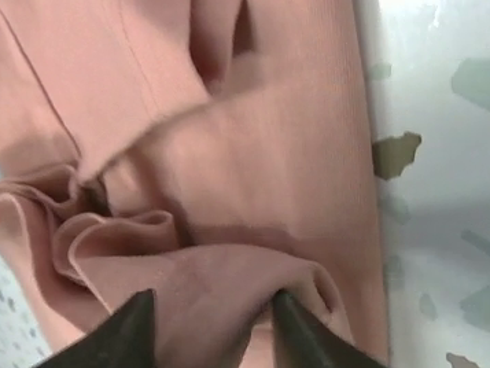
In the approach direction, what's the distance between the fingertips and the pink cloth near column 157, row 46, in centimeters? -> about 4.2 cm
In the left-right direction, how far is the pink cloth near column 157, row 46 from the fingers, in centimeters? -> 1.4 cm left
